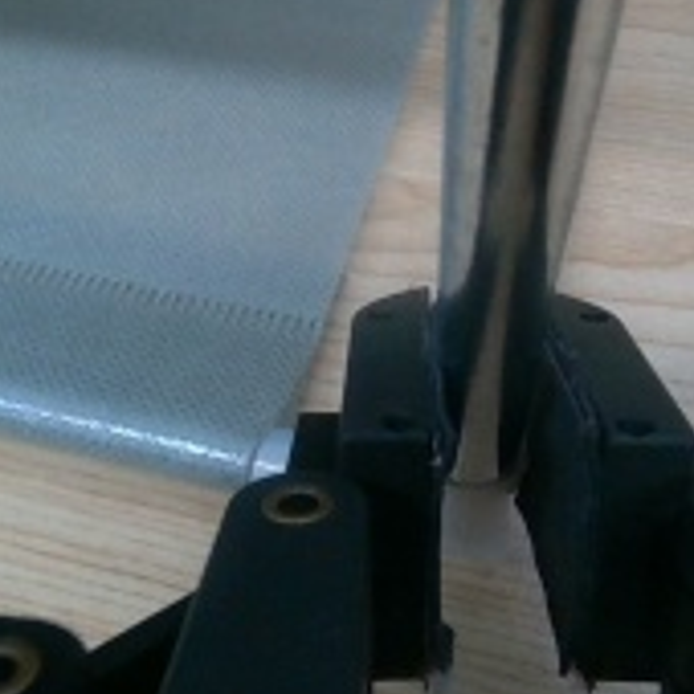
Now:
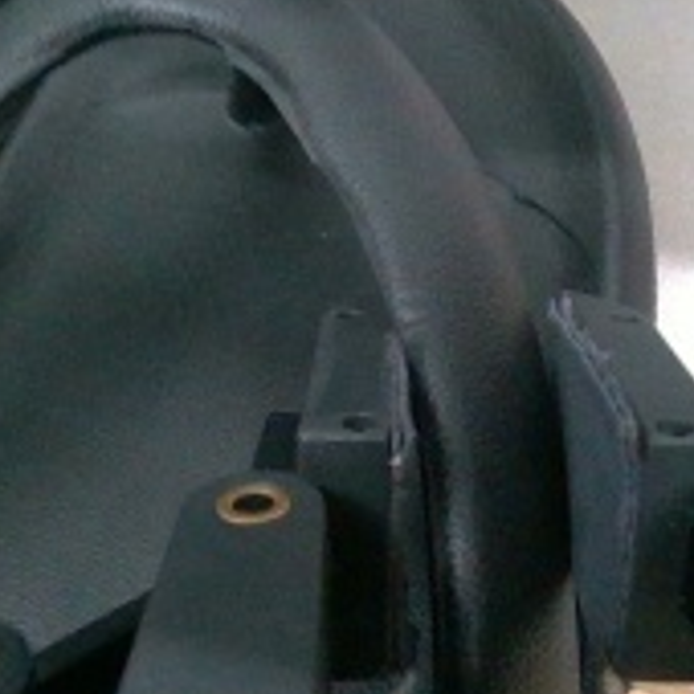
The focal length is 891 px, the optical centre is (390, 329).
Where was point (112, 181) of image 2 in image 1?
out of view
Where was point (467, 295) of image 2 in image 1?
moved
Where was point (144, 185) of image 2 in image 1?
out of view
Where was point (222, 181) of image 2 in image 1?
out of view
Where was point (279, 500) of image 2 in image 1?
on the gripper
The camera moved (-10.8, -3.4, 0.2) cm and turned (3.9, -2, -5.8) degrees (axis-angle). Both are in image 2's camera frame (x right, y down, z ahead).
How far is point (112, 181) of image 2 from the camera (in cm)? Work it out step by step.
Match in image 1: out of view, so can't triangulate
Estimated depth ≈ 15.2 cm
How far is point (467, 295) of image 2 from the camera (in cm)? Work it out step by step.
Match in image 1: it moved, so can't triangulate
Estimated depth ≈ 8.8 cm
